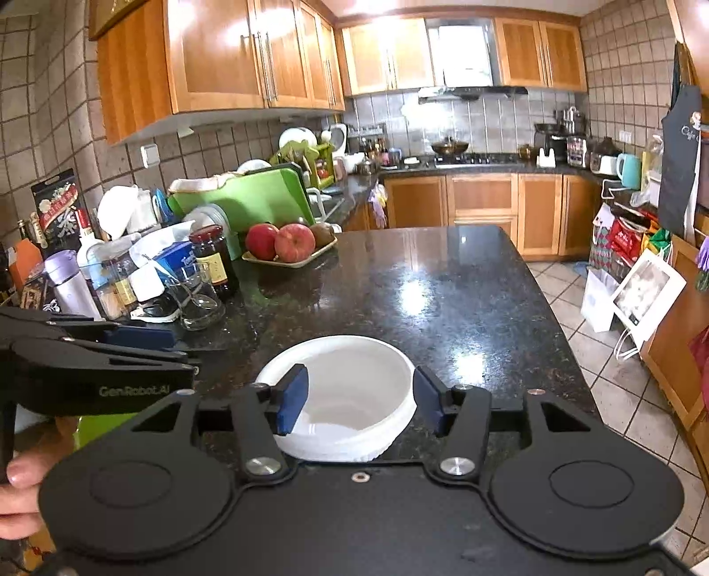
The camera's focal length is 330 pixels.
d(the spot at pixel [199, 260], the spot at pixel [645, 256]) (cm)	176
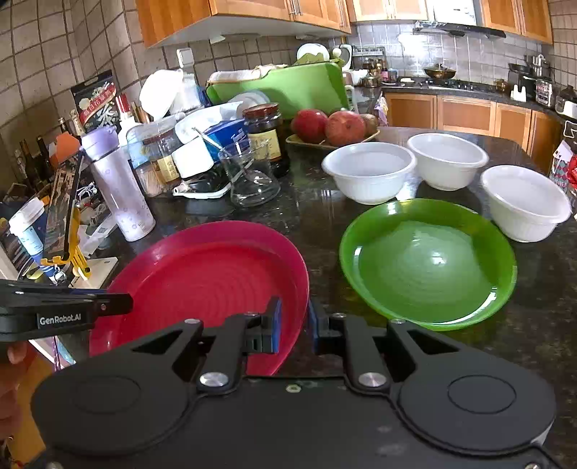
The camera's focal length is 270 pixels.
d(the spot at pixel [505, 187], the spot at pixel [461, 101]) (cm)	235
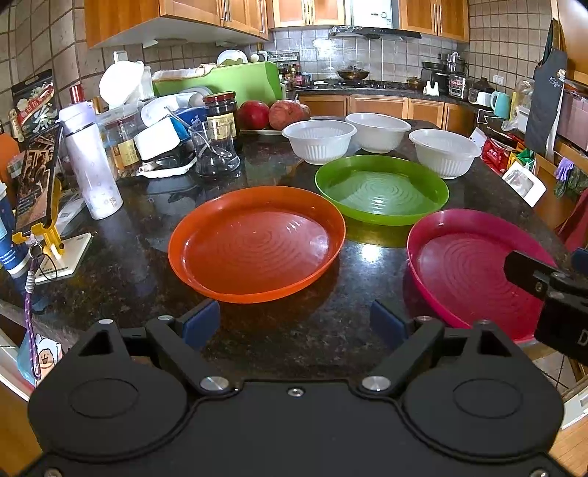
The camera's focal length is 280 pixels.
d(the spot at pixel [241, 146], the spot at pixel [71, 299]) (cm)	44
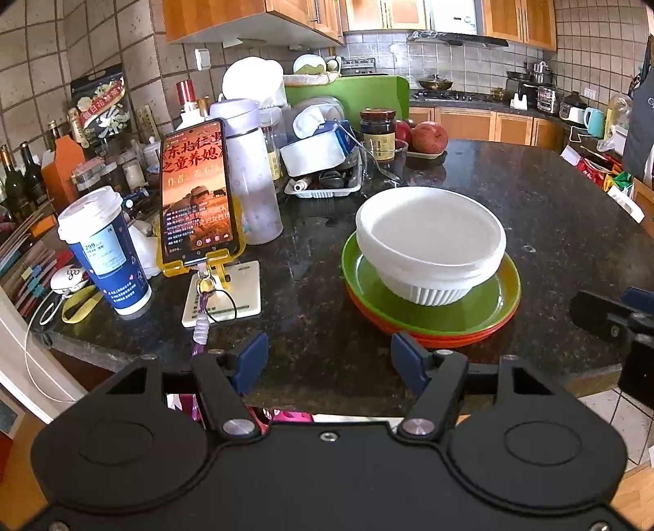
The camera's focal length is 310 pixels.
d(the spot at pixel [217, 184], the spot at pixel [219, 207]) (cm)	3
